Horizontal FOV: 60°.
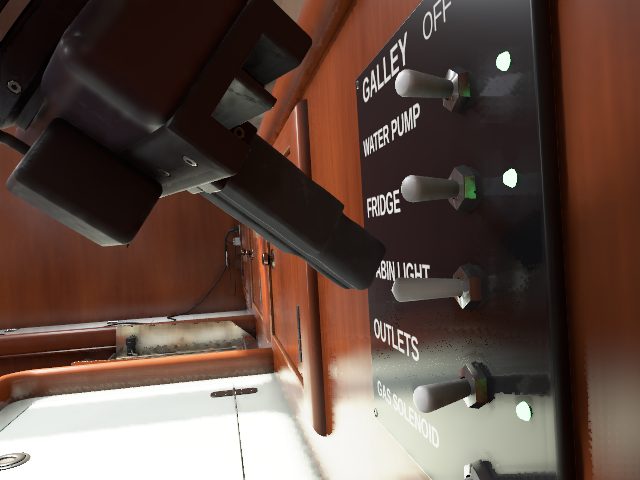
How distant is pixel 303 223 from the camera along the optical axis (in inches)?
7.68

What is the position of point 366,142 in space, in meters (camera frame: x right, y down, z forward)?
(0.028, -0.060, 0.335)

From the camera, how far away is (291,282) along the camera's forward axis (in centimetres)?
69.4

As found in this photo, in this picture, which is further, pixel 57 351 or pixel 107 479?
pixel 57 351

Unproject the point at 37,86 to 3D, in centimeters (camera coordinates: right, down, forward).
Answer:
(-7.4, -4.0, 14.4)

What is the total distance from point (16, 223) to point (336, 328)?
6.336 ft

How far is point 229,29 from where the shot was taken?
13.8 centimetres

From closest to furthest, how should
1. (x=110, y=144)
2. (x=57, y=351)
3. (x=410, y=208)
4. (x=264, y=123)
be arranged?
(x=110, y=144), (x=410, y=208), (x=264, y=123), (x=57, y=351)

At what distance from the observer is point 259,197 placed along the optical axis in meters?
0.185

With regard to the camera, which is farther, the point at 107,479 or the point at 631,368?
the point at 107,479

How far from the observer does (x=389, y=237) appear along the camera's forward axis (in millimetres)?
301

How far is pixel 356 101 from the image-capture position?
37.5 cm

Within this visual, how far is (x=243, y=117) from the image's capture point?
153 mm

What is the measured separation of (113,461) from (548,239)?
694mm

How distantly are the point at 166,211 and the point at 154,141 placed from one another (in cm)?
207.6

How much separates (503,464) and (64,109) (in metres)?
0.178

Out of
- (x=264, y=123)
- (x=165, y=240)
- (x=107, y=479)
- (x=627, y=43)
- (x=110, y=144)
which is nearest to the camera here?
(x=627, y=43)

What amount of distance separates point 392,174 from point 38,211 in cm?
207.3

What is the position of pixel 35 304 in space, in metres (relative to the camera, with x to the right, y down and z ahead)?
(-1.061, 0.241, 2.047)

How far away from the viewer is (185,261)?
2.147 meters

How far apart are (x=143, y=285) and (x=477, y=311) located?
6.753 ft

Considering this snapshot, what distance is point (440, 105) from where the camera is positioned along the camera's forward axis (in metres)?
0.224

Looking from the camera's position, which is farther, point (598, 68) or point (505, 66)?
point (505, 66)
